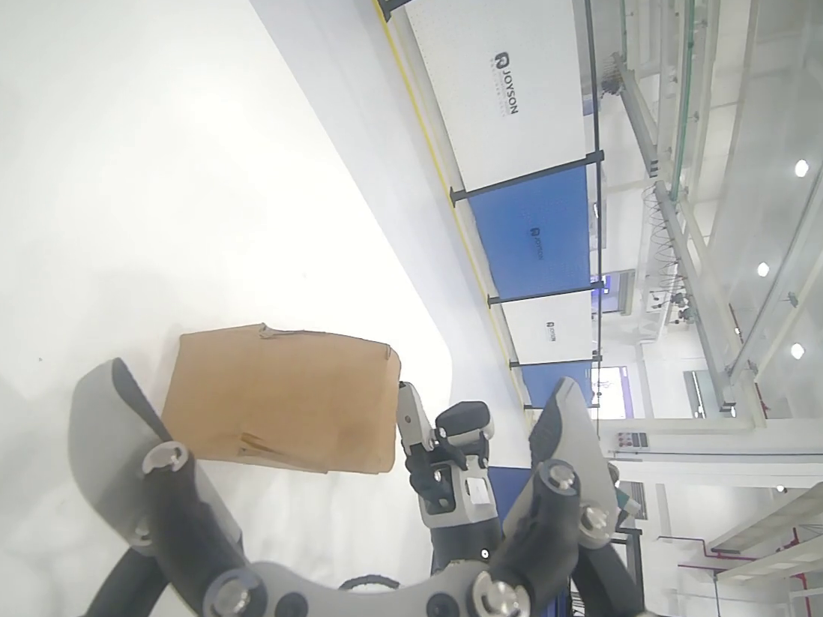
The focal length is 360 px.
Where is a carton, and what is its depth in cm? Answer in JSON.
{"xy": [282, 411], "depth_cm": 19.7}
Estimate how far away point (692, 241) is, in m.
5.070
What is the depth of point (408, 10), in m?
2.198
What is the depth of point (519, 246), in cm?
343.8
